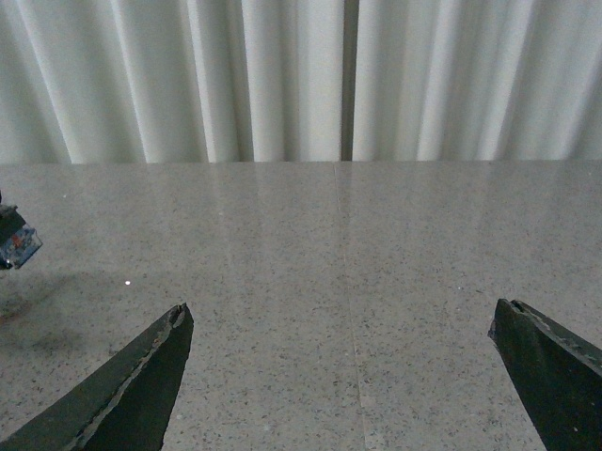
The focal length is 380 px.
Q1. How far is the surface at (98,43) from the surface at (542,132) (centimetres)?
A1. 77.5 cm

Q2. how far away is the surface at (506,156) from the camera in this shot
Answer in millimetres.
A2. 689 mm

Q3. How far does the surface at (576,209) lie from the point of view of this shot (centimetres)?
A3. 49.7 cm

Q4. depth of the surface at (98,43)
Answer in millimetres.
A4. 608 mm

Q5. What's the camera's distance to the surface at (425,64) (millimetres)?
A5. 600 mm

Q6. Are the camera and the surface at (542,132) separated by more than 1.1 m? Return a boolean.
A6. False

